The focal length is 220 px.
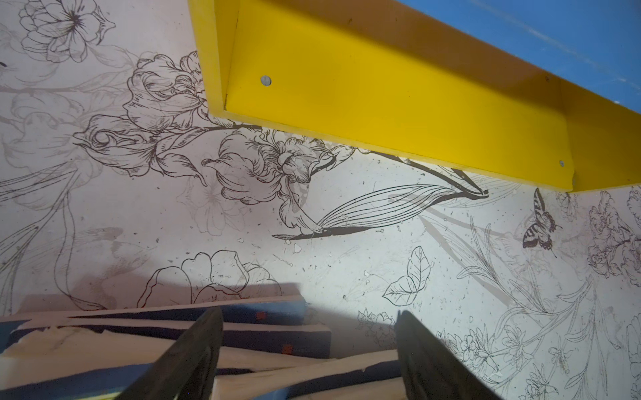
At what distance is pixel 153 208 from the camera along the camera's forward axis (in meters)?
0.170

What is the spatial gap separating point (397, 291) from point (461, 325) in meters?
0.086

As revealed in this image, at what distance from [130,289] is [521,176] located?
0.434 meters

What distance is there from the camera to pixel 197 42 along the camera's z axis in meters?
0.122

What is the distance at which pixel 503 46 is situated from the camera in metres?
0.112

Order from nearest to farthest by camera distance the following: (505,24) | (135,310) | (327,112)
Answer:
(505,24)
(135,310)
(327,112)

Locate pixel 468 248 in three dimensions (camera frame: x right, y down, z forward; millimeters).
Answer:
(185, 57, 258)

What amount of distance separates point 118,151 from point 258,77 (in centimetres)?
12.4

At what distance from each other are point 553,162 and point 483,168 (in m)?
0.142

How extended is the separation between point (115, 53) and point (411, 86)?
0.283 meters

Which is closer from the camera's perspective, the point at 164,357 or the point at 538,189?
the point at 164,357

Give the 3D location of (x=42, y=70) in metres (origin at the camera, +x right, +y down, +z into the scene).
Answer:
(-0.194, -0.086, 0.164)

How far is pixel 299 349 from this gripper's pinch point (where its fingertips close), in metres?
0.091

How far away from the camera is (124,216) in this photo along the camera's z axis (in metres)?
0.164

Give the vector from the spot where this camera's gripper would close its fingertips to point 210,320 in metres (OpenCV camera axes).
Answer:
(-0.037, -0.006, -0.008)

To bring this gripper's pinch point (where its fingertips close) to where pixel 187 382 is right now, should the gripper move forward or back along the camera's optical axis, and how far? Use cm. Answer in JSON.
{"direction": "back", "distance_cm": 2.3}

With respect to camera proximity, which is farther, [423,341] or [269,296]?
[269,296]

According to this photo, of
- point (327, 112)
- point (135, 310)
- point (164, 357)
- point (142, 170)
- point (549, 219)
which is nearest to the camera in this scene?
point (164, 357)

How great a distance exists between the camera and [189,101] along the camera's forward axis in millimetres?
192

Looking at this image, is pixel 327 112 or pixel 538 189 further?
pixel 538 189

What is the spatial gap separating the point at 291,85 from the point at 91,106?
0.157 meters

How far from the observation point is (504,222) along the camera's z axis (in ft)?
0.934

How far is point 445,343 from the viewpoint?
0.745ft

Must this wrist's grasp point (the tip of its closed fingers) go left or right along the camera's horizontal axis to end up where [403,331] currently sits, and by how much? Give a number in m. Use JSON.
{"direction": "right", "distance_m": 0.038}

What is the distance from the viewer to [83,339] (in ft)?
0.380

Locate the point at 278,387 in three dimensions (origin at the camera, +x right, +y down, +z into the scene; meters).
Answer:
(-0.016, 0.100, 0.124)

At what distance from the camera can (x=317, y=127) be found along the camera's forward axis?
0.696 feet
